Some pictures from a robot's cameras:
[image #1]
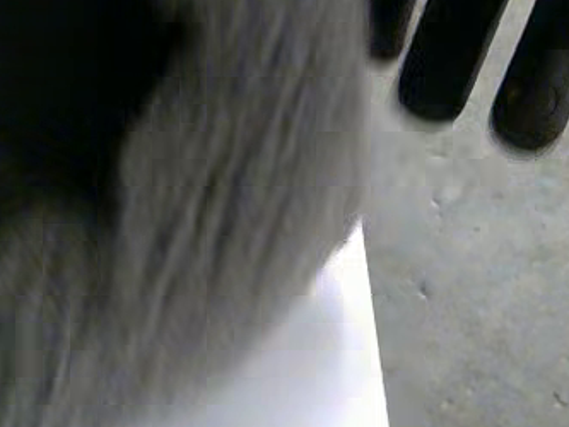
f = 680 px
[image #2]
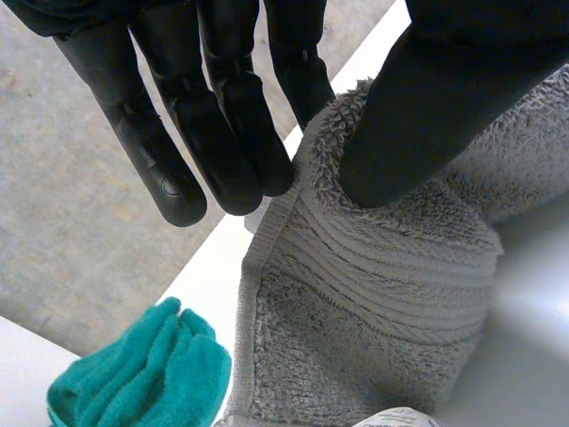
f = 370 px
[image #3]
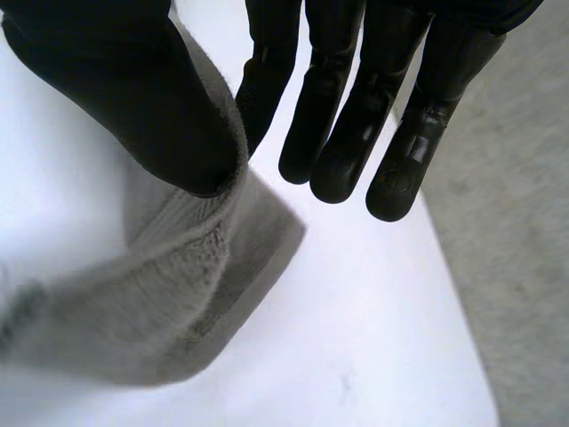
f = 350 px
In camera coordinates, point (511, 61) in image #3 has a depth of 58.8 centimetres.
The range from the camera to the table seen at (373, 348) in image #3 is 45.1 centimetres.
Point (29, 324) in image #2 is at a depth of 62.7 centimetres.
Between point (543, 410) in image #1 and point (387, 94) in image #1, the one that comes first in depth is point (387, 94) in image #1.
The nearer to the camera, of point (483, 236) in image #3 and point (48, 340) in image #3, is point (48, 340) in image #3.
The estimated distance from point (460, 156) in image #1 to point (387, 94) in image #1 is 7.6 centimetres.
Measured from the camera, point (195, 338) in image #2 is 36.6 centimetres away.
